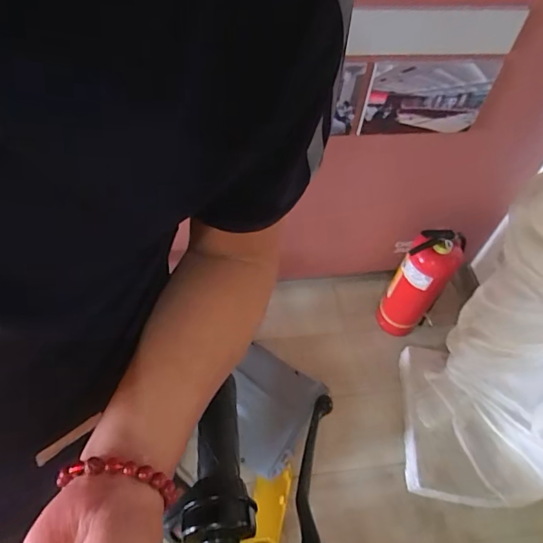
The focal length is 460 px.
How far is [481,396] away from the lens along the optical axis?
44.87 inches

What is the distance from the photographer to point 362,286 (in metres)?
1.53

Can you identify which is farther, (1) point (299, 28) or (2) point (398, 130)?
(2) point (398, 130)

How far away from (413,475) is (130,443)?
1062 mm

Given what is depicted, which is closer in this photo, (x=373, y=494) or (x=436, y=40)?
(x=436, y=40)

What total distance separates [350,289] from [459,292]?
1.113 feet

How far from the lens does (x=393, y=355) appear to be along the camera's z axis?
4.544ft

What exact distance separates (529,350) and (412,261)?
41.3cm

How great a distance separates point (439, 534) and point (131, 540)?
1131mm

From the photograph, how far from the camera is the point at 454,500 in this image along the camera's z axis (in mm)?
1147

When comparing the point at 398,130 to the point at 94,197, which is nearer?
the point at 94,197

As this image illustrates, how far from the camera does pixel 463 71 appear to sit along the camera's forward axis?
882 mm

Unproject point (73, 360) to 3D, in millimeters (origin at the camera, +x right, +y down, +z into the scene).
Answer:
(-130, 59, 306)

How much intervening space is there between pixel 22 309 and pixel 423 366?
119.7 centimetres

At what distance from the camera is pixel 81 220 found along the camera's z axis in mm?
252

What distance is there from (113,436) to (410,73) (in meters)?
0.82

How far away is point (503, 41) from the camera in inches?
32.08

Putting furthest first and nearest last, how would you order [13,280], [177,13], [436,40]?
1. [436,40]
2. [13,280]
3. [177,13]

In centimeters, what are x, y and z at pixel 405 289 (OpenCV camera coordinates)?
(37.8, 5.0, 130.7)

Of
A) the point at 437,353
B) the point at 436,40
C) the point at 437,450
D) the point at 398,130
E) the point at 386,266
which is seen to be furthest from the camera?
the point at 386,266

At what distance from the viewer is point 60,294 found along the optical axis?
268 millimetres

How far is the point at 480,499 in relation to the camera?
1.12 m

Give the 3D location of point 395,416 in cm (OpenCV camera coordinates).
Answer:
(34.3, 40.2, 128.8)
